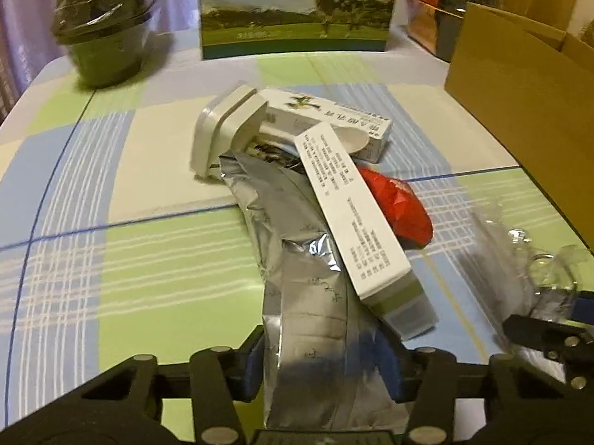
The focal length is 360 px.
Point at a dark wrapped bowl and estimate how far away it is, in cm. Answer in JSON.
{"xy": [103, 36], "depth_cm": 28.4}
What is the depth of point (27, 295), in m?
0.177
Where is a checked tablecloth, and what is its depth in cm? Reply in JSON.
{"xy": [92, 256], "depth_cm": 20.4}
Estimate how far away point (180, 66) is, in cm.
39.0
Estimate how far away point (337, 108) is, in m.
0.294
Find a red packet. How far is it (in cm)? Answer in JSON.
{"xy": [396, 208], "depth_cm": 22.4}
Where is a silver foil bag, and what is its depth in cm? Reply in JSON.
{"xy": [317, 288], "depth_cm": 13.7}
